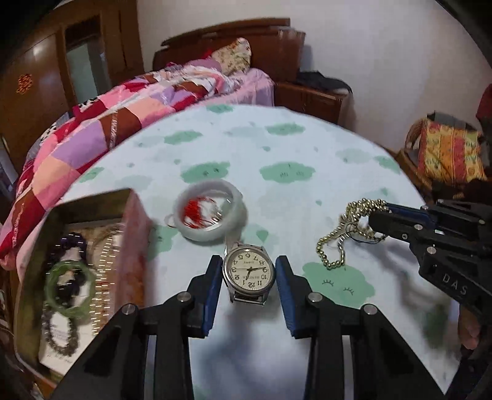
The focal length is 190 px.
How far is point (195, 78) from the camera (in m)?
0.961
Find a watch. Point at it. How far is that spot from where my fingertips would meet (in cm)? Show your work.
Where the fingertips would meet: at (247, 261), depth: about 13.1 cm
Watch: at (248, 271), depth: about 11.3 cm
Forward = object depth - fingertip depth = 11.3 - 13.1 = -1.8 cm
Right of the fingertips: about 0.1 cm
Down from the fingertips: about 0.2 cm
Total distance = sqrt(forward^2 + right^2 + down^2) = sqrt((-1.8)^2 + 0.1^2 + 0.2^2) = 1.8 cm
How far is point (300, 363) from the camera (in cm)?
10.1
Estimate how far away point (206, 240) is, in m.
0.170
